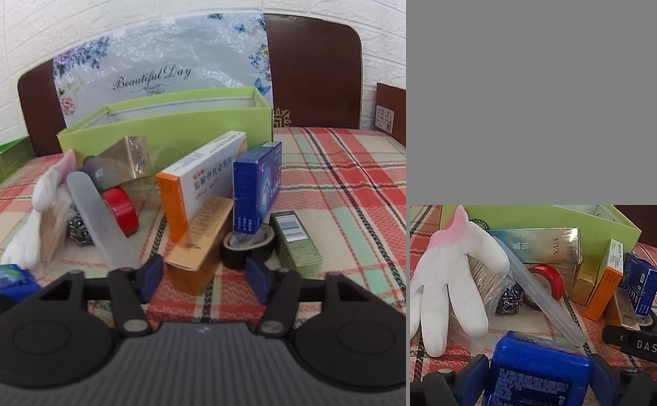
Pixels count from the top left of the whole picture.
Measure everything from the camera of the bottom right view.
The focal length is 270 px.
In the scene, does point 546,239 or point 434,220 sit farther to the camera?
point 434,220

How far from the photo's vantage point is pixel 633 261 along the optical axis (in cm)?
32.4

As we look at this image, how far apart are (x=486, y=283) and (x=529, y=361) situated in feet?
0.419

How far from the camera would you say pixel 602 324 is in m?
0.303

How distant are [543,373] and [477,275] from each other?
13.7 centimetres

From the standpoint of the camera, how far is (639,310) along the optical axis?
29.5cm

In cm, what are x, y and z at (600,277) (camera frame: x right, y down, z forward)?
(7.3, -3.0, 28.7)

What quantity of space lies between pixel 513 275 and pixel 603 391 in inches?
6.58

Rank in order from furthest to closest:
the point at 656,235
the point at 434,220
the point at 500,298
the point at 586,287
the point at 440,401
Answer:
1. the point at 656,235
2. the point at 434,220
3. the point at 586,287
4. the point at 500,298
5. the point at 440,401

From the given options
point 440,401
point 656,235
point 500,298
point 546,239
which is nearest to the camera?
point 440,401

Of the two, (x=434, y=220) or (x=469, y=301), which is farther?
(x=434, y=220)

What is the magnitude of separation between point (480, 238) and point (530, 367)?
14.6 cm

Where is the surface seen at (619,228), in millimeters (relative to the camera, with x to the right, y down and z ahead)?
(120, -107, 352)

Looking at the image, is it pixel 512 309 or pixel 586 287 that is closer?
pixel 512 309

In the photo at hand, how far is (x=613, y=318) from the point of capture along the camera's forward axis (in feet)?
0.929

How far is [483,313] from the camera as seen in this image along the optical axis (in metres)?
0.217

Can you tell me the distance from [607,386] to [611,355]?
162mm

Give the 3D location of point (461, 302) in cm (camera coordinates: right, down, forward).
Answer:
(-5.9, -0.3, 21.6)

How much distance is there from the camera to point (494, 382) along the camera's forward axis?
126 millimetres

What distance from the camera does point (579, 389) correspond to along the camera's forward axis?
0.412 ft

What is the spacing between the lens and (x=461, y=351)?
0.704 feet

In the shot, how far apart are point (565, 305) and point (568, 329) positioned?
6.3 cm

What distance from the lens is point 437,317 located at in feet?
0.681
